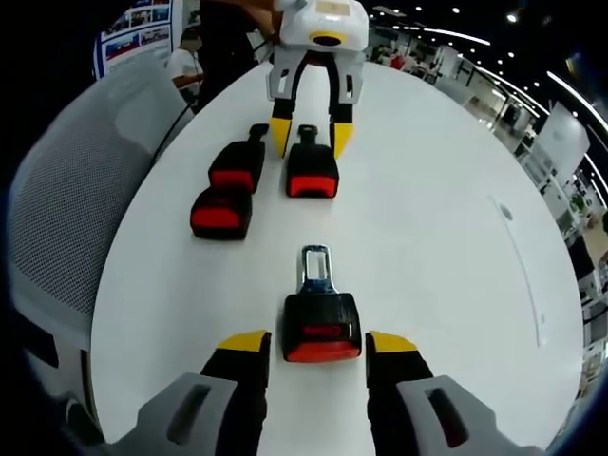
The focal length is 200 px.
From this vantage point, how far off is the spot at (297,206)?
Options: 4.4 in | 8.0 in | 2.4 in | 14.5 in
8.0 in
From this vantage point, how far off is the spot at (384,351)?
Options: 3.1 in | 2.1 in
3.1 in
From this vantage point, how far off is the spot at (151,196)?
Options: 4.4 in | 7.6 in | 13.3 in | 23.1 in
7.6 in
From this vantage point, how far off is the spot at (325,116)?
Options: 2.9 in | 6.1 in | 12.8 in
12.8 in
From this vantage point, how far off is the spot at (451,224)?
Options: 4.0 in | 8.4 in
8.4 in
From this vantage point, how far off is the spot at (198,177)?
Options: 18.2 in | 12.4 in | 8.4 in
8.4 in
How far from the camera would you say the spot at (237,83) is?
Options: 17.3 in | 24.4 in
17.3 in
